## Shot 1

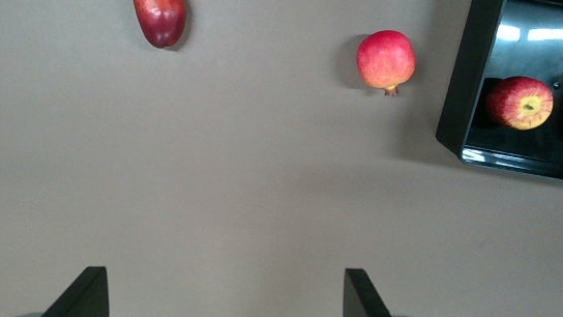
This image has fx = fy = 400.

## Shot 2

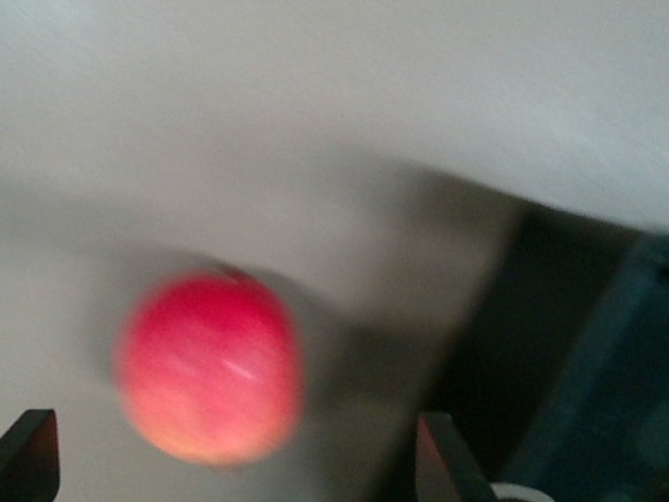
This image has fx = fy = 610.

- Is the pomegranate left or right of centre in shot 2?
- left
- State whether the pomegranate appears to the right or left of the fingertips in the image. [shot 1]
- right
